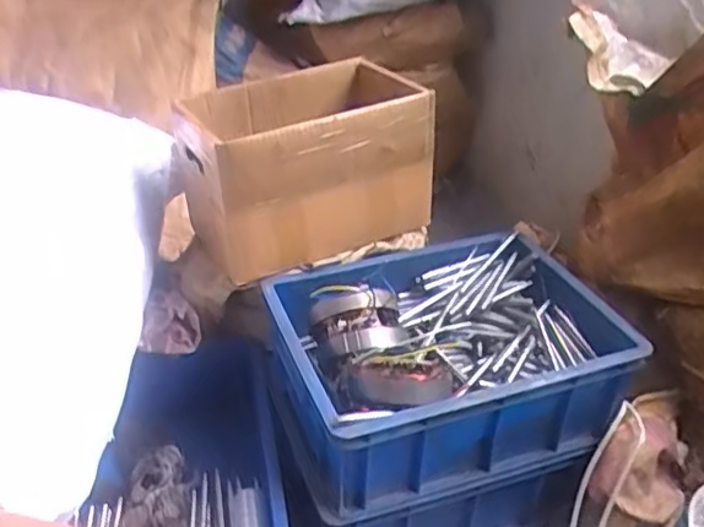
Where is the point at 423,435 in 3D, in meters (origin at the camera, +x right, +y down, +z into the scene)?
(0.077, 0.187, 0.774)

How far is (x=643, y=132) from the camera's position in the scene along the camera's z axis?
1.05m

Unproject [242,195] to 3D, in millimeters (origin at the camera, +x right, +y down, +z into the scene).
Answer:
(-143, -88, 915)

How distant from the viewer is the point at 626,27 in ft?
3.54

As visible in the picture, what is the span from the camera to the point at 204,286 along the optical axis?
95.5 cm

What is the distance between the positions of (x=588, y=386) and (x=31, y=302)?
70.4cm

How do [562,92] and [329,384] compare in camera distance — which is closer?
[329,384]

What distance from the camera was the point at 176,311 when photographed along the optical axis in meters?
0.96

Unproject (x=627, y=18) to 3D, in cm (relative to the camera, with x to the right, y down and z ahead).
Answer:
(40.2, -35.9, 106.8)

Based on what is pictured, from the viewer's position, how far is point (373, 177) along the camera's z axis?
0.97m

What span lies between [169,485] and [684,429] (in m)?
0.67

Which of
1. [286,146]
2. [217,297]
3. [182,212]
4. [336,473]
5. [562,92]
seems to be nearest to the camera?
[336,473]

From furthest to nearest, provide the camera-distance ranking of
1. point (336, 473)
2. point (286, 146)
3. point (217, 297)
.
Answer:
1. point (217, 297)
2. point (286, 146)
3. point (336, 473)

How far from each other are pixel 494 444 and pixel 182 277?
474mm

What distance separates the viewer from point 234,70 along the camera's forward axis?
1.44 metres

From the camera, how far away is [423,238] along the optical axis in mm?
1072

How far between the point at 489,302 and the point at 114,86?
88.4 centimetres

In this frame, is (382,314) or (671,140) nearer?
(382,314)

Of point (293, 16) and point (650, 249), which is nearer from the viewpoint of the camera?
point (650, 249)

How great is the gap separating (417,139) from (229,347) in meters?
0.45

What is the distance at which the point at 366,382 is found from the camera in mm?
816

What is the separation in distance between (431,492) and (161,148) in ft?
2.00

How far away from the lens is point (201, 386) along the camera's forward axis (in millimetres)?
1155
